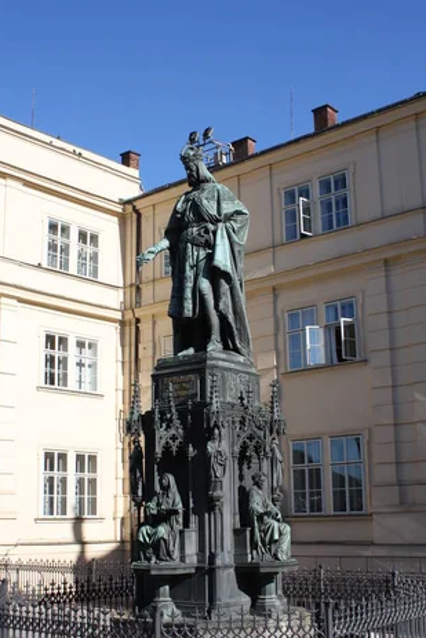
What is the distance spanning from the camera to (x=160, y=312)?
2728cm

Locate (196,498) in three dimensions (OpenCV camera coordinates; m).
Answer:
(-0.18, 1.96, 9.59)

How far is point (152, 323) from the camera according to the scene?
27.7 metres

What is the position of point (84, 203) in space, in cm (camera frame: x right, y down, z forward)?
(-408, -368, 2795)

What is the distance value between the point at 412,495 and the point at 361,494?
1436 millimetres

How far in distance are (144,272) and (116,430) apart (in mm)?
5189

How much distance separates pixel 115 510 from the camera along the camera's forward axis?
26.6m

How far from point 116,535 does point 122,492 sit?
1293 mm

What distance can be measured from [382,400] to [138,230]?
36.4 ft

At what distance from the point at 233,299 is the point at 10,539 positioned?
1526 cm

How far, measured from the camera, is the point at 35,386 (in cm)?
2512

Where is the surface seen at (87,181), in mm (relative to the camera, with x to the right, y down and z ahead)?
(-4076, -4479, 28564)

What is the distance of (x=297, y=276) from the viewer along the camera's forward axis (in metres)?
23.8

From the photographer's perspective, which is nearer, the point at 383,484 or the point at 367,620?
the point at 367,620

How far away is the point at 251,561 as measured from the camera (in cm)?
948

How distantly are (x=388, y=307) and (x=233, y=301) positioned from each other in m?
12.1

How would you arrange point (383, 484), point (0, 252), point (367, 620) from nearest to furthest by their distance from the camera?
1. point (367, 620)
2. point (383, 484)
3. point (0, 252)

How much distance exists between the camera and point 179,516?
9.55m

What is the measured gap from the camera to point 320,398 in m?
22.7

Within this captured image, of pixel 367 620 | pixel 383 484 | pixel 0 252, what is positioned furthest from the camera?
pixel 0 252

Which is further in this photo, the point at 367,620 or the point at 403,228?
the point at 403,228

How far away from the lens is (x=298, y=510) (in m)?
22.6

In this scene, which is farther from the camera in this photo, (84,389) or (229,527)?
(84,389)
